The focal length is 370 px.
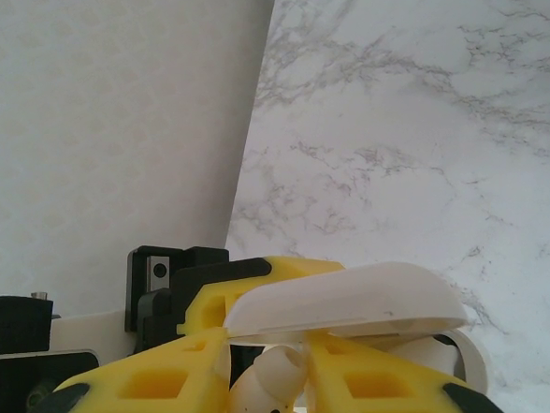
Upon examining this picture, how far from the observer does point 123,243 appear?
668 mm

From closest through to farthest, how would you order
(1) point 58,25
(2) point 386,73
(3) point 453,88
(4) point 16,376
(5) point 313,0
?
(4) point 16,376
(3) point 453,88
(2) point 386,73
(1) point 58,25
(5) point 313,0

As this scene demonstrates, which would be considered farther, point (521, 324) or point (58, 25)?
point (58, 25)

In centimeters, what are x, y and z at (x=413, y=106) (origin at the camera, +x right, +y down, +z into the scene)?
(16.8, -12.1, 44.7)

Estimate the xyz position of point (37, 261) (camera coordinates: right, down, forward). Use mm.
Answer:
(-382, 89, 583)

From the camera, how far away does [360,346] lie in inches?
3.08

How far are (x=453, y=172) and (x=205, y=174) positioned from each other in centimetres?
49.1

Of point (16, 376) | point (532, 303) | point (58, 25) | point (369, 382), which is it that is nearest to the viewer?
point (369, 382)

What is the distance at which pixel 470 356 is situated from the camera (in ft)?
0.266

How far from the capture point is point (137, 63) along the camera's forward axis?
64.4cm

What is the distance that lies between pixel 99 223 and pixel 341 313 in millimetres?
644

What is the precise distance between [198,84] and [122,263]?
37.3 cm

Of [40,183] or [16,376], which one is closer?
[16,376]

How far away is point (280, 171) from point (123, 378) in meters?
0.577

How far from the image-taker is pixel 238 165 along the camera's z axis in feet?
2.622

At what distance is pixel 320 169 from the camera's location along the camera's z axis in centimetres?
55.9

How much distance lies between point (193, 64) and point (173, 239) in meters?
0.345

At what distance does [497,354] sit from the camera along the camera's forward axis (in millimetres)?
344

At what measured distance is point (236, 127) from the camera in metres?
0.787

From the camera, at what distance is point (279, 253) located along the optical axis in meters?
0.606

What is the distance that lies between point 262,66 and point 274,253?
375 mm

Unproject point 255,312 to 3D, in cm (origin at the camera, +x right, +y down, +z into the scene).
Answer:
(-0.5, 2.6, 9.1)

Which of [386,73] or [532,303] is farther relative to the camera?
[386,73]
